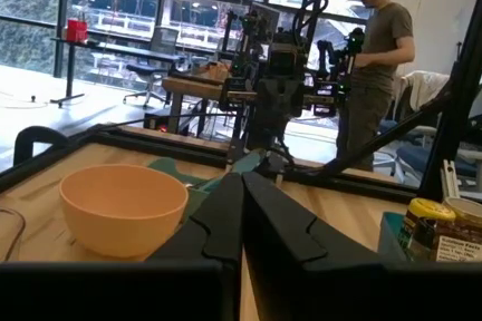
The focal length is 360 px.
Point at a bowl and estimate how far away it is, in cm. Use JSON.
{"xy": [124, 201], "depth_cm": 48.8}
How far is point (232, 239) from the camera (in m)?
0.07
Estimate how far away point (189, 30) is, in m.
4.60
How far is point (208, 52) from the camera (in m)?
4.63
